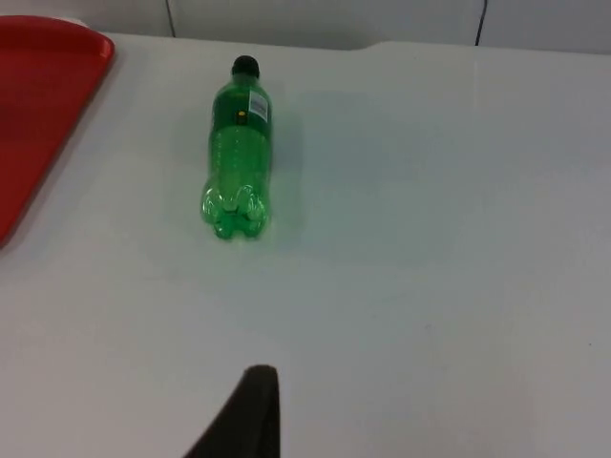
- Can you tell how far the surface at 579,398 is from the camera?
[1] 26.3 inches
[2] 63.7 inches
[3] 40.9 inches
[4] 16.9 inches
- 4
- Kindly provide the distance between the surface at 66,291 and the surface at 145,256.
[1] 2.8 inches
[2] 5.8 inches
- 1
- I need to know: is the surface at 397,14 nearer the camera than the surface at 145,256 is?
[1] Yes
[2] No
- 2
- Depth estimate for the surface at 577,107, please.
[1] 25.3 inches
[2] 5.4 inches
[3] 11.7 inches
- 1
- Depth-wise, how much farther is the surface at 571,17 than the surface at 66,291?
[1] 13.8 inches
[2] 7.5 inches
- 2
- How far is the surface at 474,69 from me, looking through this camera?
[1] 79.5 inches
[2] 27.4 inches
[3] 16.1 inches
[4] 46.7 inches
- 2
